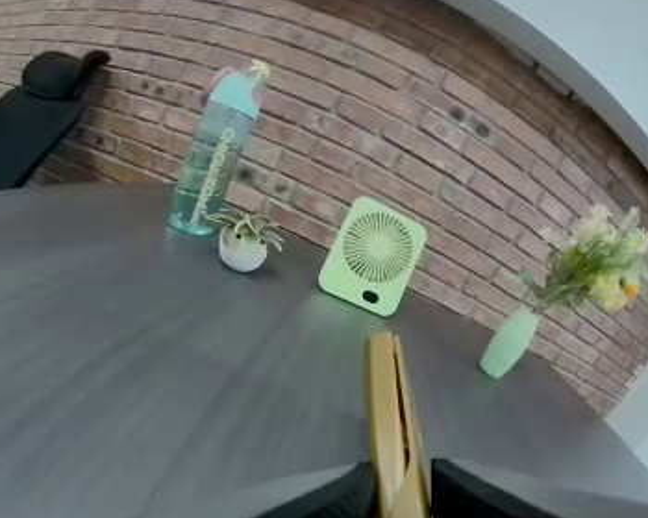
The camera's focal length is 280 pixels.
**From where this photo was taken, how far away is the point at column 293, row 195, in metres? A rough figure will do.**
0.71 metres

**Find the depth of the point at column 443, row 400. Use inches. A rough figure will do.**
10 inches

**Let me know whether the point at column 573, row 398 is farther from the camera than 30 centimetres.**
yes

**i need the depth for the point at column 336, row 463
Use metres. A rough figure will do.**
0.15 metres

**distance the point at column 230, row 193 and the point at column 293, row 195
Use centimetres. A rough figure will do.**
16 centimetres

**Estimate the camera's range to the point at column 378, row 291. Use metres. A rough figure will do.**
0.44 metres

